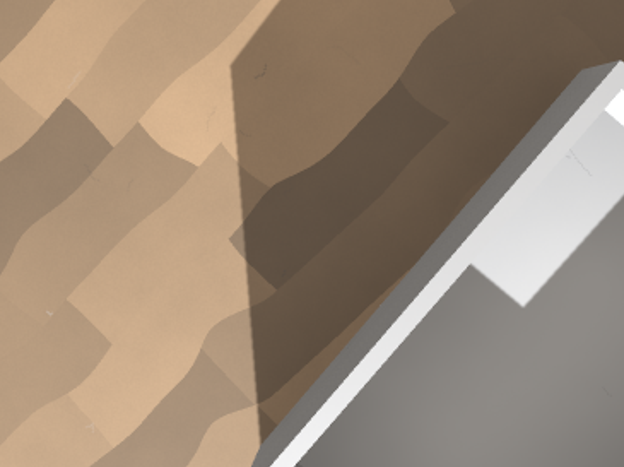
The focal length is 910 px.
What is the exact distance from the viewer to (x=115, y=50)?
0.28m

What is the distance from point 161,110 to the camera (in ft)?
0.92

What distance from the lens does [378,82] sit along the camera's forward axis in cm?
27.1

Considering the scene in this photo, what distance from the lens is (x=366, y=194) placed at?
0.905ft

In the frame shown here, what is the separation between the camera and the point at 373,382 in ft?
0.92

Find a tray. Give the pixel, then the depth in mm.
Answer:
[563,392], 274 mm

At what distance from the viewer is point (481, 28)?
26.6 centimetres

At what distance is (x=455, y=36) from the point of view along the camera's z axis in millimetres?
267

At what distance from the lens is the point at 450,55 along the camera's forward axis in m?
0.27
